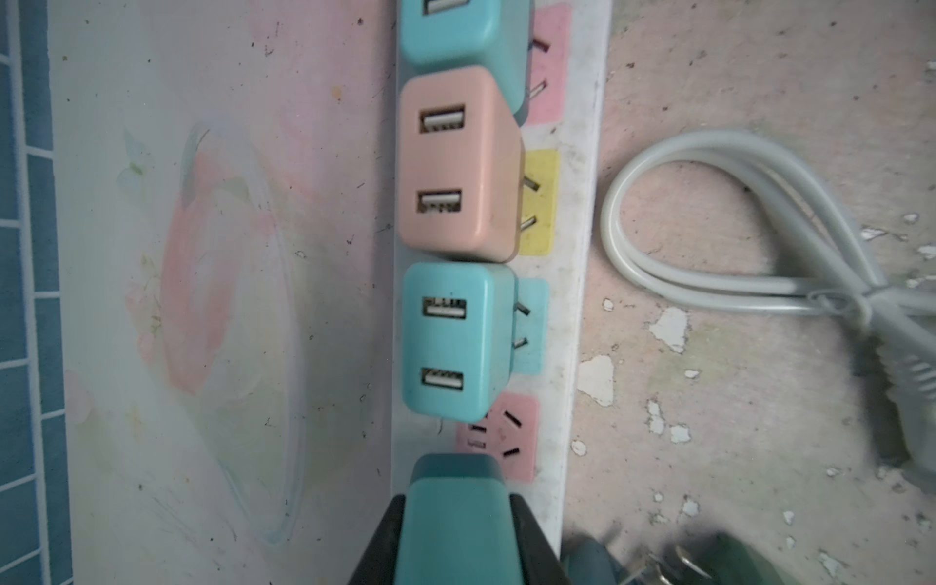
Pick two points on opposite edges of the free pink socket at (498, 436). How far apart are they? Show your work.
Physical span ≈ 3.4 cm
Edges: (456, 433), (537, 439)
Apparent span = √((537 − 456)² + (439 − 433)²) = 81 px
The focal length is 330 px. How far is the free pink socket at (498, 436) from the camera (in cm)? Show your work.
Distance from the camera = focal length × physical span ÷ apparent span = 330 × 3.4 ÷ 81 = 13.9 cm
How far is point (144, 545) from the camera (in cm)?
31.3
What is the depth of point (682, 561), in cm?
14.1
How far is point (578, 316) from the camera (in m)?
0.119
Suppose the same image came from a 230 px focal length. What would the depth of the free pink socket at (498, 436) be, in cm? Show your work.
Distance from the camera = focal length × physical span ÷ apparent span = 230 × 3.4 ÷ 81 = 9.7 cm
